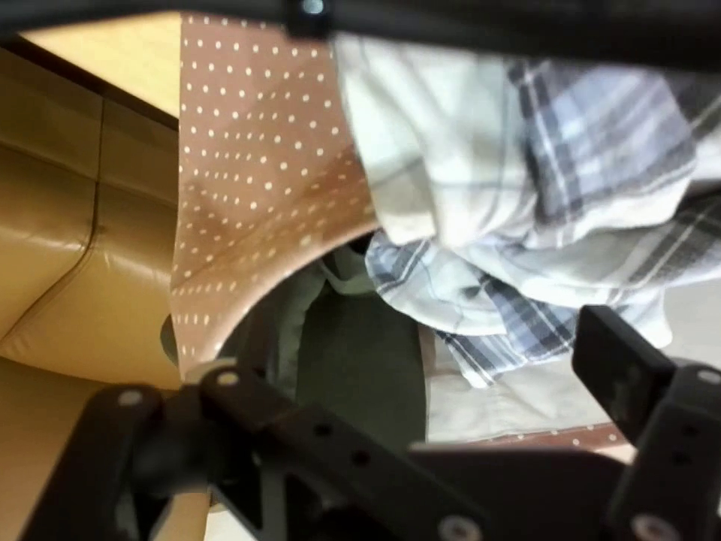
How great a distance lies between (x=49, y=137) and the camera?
79.5 centimetres

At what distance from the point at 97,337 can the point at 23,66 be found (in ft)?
1.631

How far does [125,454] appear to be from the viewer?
0.291 feet

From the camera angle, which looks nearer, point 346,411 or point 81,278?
point 346,411

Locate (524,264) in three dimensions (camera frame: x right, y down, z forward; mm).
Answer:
(71, -3, 244)

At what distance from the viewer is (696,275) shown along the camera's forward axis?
21.9 centimetres

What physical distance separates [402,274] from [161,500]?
23.6cm

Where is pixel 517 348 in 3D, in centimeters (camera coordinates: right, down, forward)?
(7.9, 3.9, 28.4)

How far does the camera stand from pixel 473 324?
0.315 metres

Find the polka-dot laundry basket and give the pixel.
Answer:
(263, 135)

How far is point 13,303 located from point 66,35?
21.35 inches

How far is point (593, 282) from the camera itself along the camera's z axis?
0.762ft

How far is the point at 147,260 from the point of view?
0.868 metres

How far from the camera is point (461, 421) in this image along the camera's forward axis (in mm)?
439

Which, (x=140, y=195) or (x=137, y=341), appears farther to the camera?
(x=137, y=341)

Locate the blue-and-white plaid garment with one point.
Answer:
(556, 172)

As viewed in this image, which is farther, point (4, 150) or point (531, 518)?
point (4, 150)

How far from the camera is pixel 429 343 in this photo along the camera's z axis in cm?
45.2

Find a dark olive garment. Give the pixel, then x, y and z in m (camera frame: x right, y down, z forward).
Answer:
[361,361], at (0.000, 0.070, 0.421)

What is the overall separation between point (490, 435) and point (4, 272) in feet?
2.449
